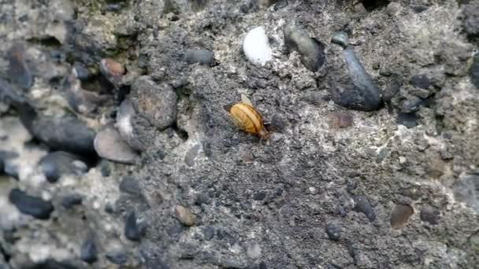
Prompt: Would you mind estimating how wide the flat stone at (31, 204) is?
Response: 0.6 centimeters or so.

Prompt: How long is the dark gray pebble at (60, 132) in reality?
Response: Estimated 2.5 centimeters.

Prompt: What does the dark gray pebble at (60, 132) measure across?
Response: Close to 1.0 centimeters.

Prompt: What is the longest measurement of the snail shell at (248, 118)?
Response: Around 1.2 centimeters long.

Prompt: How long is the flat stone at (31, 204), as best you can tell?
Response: I'd guess 1.5 centimeters.

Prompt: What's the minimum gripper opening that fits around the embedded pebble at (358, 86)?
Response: Maybe 1.1 centimeters.

